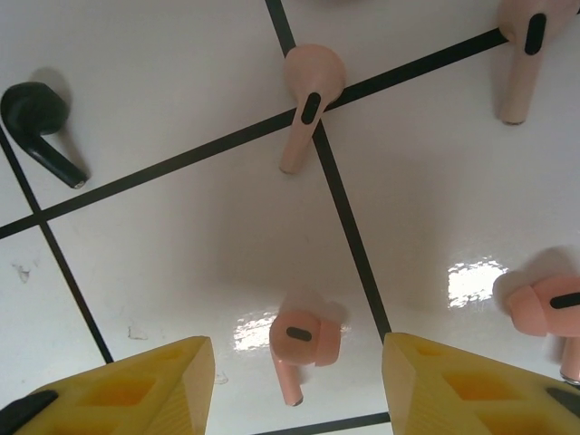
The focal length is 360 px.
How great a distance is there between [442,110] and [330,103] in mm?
29

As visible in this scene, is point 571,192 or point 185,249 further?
point 185,249

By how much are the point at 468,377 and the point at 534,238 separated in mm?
48

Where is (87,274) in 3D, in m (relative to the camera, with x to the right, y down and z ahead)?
(-0.071, 0.019, 0.125)

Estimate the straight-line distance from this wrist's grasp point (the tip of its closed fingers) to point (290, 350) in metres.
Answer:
0.010

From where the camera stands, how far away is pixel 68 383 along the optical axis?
0.218ft

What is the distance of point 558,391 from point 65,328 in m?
0.148

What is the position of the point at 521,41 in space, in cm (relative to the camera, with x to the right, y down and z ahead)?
(5.1, -3.9, 7.7)

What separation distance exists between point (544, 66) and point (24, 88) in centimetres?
14.1

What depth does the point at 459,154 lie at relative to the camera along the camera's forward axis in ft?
0.311

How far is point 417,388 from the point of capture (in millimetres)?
70

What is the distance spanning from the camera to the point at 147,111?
0.107 m

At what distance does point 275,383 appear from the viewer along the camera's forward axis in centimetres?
12.1

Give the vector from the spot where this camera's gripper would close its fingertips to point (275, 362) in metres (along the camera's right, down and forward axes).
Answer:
(-0.007, 0.011, 0.022)

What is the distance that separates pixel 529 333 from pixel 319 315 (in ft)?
0.190

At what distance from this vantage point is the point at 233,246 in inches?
4.43

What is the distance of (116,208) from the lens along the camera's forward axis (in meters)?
0.117

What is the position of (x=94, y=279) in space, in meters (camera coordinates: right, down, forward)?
(-0.068, 0.020, 0.125)

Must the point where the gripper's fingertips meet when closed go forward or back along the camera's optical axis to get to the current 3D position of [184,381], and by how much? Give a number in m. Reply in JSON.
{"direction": "back", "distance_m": 0.022}

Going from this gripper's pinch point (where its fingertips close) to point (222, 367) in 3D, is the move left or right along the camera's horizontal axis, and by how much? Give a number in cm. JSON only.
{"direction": "left", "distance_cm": 2.5}

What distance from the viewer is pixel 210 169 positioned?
0.354ft

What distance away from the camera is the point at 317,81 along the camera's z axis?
88 mm

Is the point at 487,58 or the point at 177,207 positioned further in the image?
the point at 177,207

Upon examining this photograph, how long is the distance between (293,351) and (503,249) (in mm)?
65
